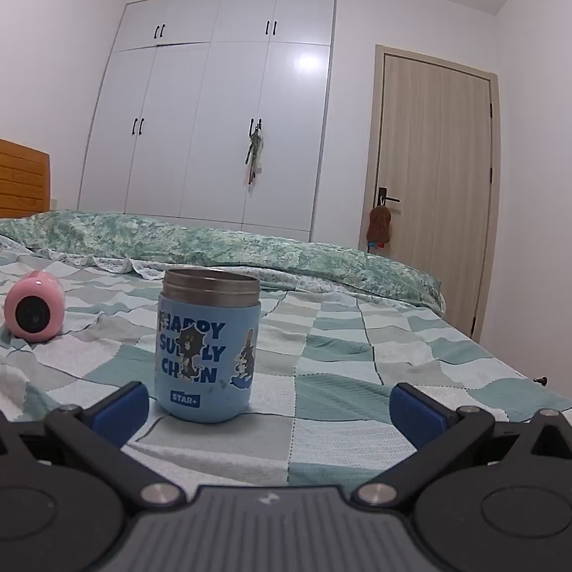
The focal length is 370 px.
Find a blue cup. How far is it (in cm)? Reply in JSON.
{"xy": [208, 346], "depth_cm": 25.8}
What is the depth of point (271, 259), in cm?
111.0
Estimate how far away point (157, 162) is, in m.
2.32
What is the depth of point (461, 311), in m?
2.20
